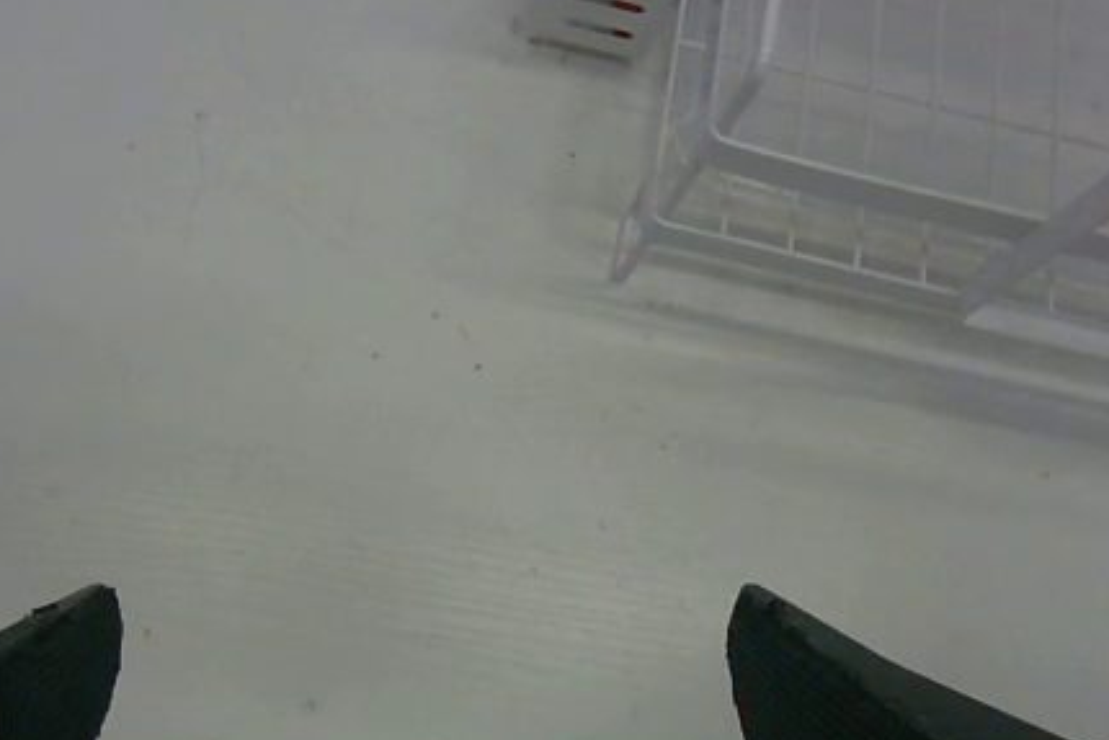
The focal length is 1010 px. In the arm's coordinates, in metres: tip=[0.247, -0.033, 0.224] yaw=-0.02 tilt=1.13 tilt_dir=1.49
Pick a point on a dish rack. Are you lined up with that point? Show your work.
Dish rack: at (971, 96)
Going straight down, the gripper lands at: (364, 736)
Error right in the picture ≈ 0.260 m
Error up in the picture ≈ 0.275 m
Picture right, in the arm's axes = (cos(yaw), sin(yaw)) = (cos(-0.02), sin(-0.02)) = (1.000, -0.020)
Picture up, in the arm's axes = (-sin(yaw), cos(yaw)) = (0.020, 1.000)
Move = error right · picture right + error up · picture up = 0.260 · (1.000, -0.020) + 0.275 · (0.020, 1.000) = (0.266, 0.270) m
Target = tip + move = (0.247, -0.033) + (0.266, 0.270) = (0.513, 0.237) m
Length of the move = √(0.266² + 0.270²) = 0.379 m
Lined up (within 0.02 m)? 0.379 ≥ 0.02, so no
